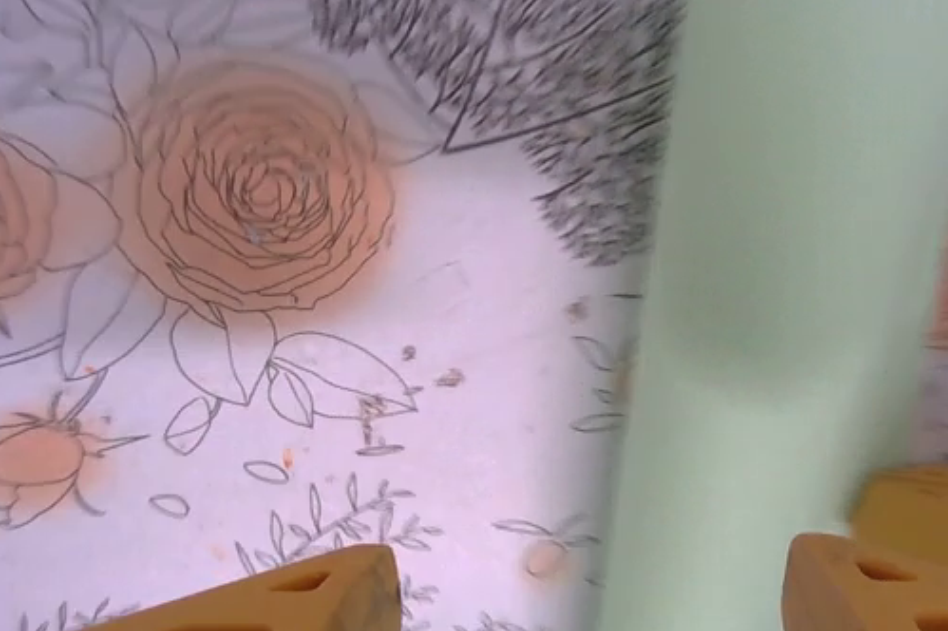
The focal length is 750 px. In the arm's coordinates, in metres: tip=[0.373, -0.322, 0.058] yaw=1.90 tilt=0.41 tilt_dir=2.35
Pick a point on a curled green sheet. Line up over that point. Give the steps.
Curled green sheet: at (834, 48)
Where the gripper would land: (492, 419)
Offset right in the image ≈ 0.065 m
Offset up in the image ≈ 0.066 m
Image right, in the arm's axes = (cos(yaw), sin(yaw)) = (cos(1.90), sin(1.90)) = (-0.323, 0.946)
Image up, in the arm's axes = (-sin(yaw), cos(yaw)) = (-0.946, -0.323)
Move = offset right · image right + offset up · image up = 0.065 · (-0.323, 0.946) + 0.066 · (-0.946, -0.323) = (-0.083, 0.040) m
Target = tip + move = (0.373, -0.322) + (-0.083, 0.040) = (0.290, -0.282) m
Distance to move = √((-0.083)² + 0.040²) = 0.092 m
Lined up before the move (within 0.02 m)? 0.092 ≥ 0.02, so no
